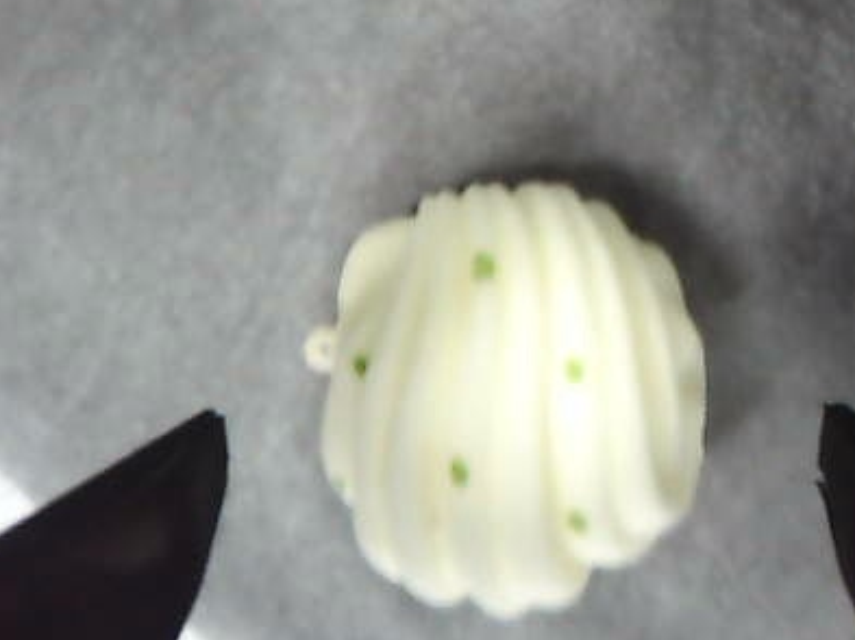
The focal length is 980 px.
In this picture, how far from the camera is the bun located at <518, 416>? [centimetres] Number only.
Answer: 12.0
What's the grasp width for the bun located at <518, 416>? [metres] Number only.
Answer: 0.052
